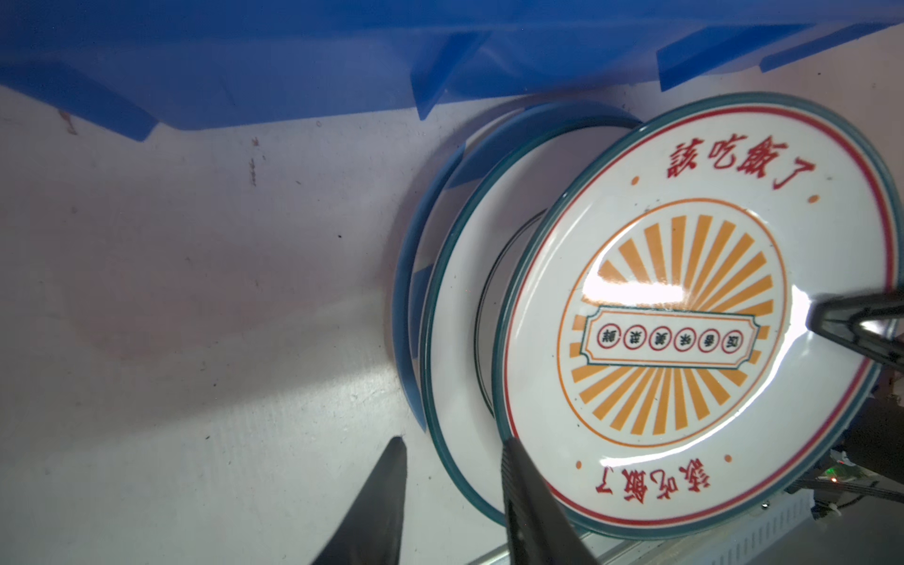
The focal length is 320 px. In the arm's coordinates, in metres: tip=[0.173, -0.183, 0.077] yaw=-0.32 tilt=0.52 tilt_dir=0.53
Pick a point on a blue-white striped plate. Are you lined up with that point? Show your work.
Blue-white striped plate: at (406, 293)
Spot straight below the gripper: (416, 403)
Offset right in the image ≈ 0.000 m
Offset up in the image ≈ 0.041 m
Image right, in the arm's axes = (cos(yaw), sin(yaw)) = (cos(-0.32), sin(-0.32)) = (0.949, -0.315)
Image up, in the arm's axes = (-sin(yaw), cos(yaw)) = (0.315, 0.949)
Move = offset right · image right + offset up · image up = 0.000 · (0.949, -0.315) + 0.041 · (0.315, 0.949) = (0.013, 0.039) m
New position = tip + move = (0.173, -0.183) + (0.013, 0.039) = (0.186, -0.144) m
Length of the move = √(0.013² + 0.039²) = 0.041 m
Lined up (within 0.02 m)? 0.041 ≥ 0.02, so no
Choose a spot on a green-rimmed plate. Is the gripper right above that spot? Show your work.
Green-rimmed plate: at (459, 313)
Spot straight below the gripper: (416, 403)
Offset right in the image ≈ 0.021 m
Offset up in the image ≈ 0.033 m
Image right, in the arm's axes = (cos(yaw), sin(yaw)) = (cos(-0.32), sin(-0.32)) = (0.949, -0.315)
Image up, in the arm's axes = (-sin(yaw), cos(yaw)) = (0.315, 0.949)
Move = offset right · image right + offset up · image up = 0.021 · (0.949, -0.315) + 0.033 · (0.315, 0.949) = (0.030, 0.025) m
New position = tip + move = (0.173, -0.183) + (0.030, 0.025) = (0.203, -0.158) m
Length of the move = √(0.030² + 0.025²) = 0.039 m
Lined up (within 0.02 m)? 0.039 ≥ 0.02, so no
